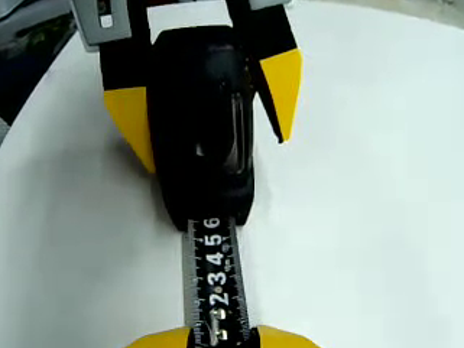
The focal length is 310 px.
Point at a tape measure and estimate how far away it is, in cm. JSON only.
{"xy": [217, 314], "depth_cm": 11.9}
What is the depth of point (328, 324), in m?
0.128
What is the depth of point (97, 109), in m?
0.240
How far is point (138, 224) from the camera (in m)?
0.167
